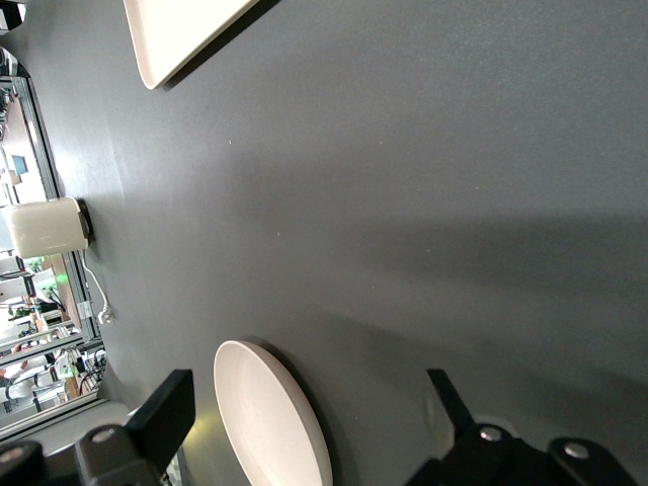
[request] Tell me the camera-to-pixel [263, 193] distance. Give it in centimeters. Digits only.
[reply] 33.1
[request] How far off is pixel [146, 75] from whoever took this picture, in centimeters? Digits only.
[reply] 44.6
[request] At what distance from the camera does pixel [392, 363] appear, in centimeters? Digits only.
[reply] 25.9
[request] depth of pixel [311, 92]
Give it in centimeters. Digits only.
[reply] 25.9
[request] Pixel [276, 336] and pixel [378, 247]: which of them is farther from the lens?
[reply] pixel [276, 336]
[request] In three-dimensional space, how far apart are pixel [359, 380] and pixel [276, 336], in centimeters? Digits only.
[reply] 11.0
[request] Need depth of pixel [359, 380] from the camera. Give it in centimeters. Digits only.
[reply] 28.9
